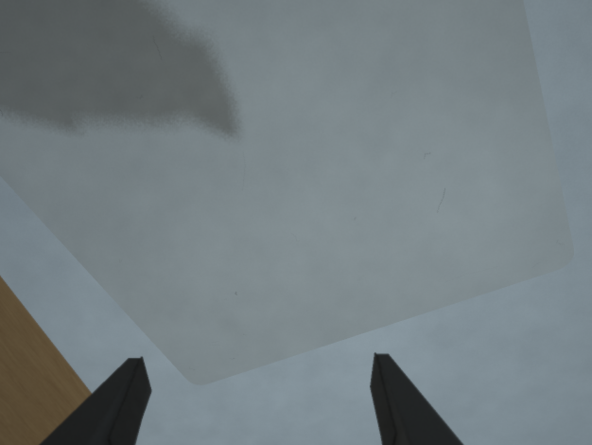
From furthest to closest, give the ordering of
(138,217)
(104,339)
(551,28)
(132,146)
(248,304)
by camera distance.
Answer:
(104,339), (248,304), (138,217), (132,146), (551,28)

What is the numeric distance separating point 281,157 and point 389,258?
0.09 m

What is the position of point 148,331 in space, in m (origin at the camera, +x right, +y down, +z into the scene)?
(-0.108, 0.079, 0.287)

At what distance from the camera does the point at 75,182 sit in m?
0.23

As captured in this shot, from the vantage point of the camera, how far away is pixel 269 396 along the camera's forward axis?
12.48 inches

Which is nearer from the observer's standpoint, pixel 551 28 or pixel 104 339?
pixel 551 28

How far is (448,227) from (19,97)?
0.25 m

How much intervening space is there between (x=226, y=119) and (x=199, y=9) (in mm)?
52

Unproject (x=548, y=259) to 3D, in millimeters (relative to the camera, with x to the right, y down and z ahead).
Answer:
(155, 23, 243)

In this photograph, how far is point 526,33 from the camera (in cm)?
18.3

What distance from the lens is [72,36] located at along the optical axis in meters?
0.19

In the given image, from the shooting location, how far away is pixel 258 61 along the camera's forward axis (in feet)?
0.64

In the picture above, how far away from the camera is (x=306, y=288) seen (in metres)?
0.26

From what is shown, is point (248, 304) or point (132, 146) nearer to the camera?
point (132, 146)

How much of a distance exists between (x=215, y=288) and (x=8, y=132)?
14.7cm

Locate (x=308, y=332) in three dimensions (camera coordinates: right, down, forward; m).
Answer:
(0.009, 0.078, 0.281)

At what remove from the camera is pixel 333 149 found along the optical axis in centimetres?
21.4

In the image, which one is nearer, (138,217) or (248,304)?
(138,217)

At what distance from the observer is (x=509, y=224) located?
23.2 cm

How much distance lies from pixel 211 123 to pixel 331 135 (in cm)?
6.4

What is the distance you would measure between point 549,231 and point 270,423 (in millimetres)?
258

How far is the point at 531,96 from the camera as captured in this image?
197 millimetres

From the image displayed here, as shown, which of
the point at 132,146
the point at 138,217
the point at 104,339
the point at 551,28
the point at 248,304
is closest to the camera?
the point at 551,28
